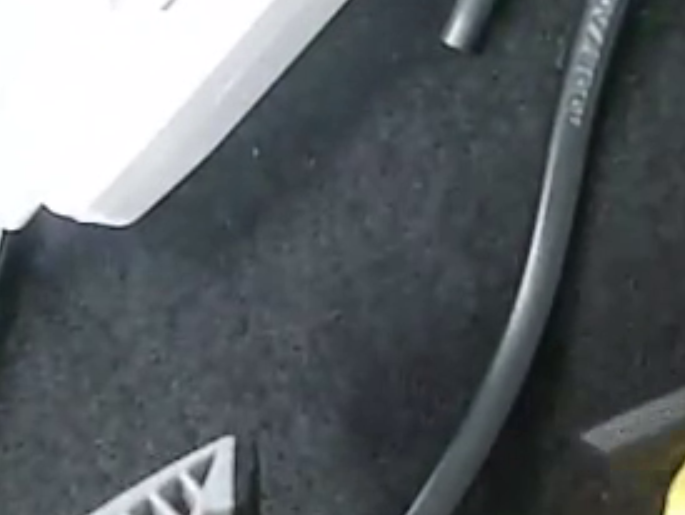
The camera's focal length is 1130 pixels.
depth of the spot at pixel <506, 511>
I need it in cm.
13.3
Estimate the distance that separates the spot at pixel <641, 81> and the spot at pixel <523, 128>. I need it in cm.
1.4
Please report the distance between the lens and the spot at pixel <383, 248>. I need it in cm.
14.0
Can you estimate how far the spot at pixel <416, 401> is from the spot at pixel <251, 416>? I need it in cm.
2.1
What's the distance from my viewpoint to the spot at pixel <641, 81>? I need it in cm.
13.4
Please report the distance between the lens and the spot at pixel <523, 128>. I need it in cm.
13.7
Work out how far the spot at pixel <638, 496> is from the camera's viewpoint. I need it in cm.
12.9
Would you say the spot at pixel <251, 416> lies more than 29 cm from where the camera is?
Nope
